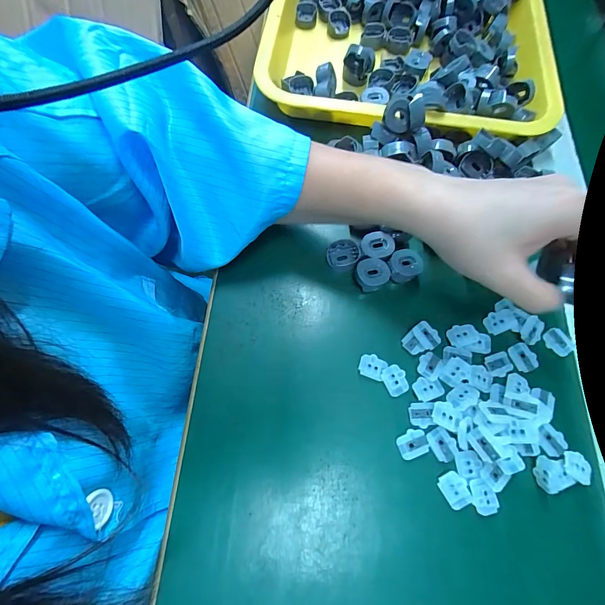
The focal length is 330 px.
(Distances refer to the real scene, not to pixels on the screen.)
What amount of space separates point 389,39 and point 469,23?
91 millimetres

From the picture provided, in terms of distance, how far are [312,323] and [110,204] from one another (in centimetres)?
16.4

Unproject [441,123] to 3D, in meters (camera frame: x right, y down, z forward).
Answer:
(0.131, -0.169, 0.314)

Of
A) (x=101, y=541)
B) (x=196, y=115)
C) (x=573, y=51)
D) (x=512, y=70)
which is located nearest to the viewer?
(x=101, y=541)

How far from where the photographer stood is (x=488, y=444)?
22.4cm

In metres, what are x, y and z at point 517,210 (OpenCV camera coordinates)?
(0.120, -0.051, 0.185)

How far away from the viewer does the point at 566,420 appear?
0.25m

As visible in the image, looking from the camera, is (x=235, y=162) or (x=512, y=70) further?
(x=512, y=70)

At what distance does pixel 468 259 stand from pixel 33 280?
0.24m

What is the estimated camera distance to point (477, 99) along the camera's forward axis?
32.3 centimetres

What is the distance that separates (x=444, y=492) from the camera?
0.750 feet

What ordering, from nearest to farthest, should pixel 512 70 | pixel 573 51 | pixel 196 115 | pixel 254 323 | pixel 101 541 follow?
pixel 101 541 < pixel 196 115 < pixel 254 323 < pixel 512 70 < pixel 573 51

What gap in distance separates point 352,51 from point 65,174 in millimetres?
295

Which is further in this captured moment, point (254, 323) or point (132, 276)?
point (254, 323)

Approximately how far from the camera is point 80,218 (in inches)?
7.23

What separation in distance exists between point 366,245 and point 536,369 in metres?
0.17

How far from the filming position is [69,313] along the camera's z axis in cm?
18.6

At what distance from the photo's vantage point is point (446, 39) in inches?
14.40

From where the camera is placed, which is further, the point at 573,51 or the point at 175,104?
the point at 573,51

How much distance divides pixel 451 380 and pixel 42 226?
27.9cm

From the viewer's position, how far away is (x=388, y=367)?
25.5cm

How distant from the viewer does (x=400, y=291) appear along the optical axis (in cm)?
28.5

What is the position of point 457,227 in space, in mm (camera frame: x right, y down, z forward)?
(92, -44, 196)
